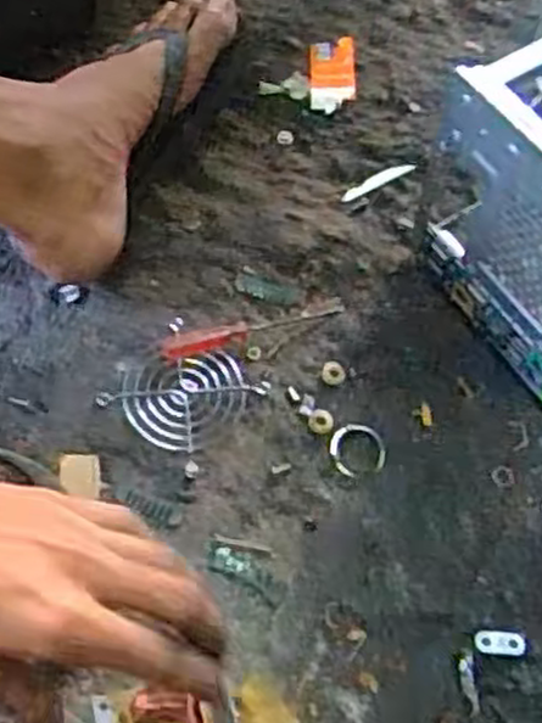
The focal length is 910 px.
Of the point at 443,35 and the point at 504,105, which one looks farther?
the point at 443,35

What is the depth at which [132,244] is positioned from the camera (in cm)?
61.1

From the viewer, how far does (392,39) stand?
69.8 centimetres

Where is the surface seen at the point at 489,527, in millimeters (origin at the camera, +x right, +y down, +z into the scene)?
(121, 91, 553)

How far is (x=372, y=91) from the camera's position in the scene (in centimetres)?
68.0

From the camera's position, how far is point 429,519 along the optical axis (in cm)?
55.3

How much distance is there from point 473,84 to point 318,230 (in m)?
0.186

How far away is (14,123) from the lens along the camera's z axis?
512 mm

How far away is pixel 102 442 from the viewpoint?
550 mm

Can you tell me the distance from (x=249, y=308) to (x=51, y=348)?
0.131 metres

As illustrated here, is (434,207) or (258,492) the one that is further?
(434,207)

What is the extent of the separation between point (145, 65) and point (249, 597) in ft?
1.097

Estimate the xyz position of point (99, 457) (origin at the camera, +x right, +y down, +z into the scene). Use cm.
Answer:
(-10.3, 5.6, 54.4)

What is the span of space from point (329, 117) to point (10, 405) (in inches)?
12.30

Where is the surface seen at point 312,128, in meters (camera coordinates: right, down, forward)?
(0.031, -0.173, 0.665)

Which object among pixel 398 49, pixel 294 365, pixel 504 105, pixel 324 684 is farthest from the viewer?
pixel 398 49

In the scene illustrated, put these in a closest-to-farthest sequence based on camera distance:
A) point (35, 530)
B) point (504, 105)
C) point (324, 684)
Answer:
point (35, 530) < point (504, 105) < point (324, 684)

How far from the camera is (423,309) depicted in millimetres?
597

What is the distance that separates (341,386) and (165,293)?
12.9cm

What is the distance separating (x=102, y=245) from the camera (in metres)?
0.558

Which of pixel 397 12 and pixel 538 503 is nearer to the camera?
pixel 538 503

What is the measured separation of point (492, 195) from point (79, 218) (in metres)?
0.237

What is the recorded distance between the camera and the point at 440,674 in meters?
0.516
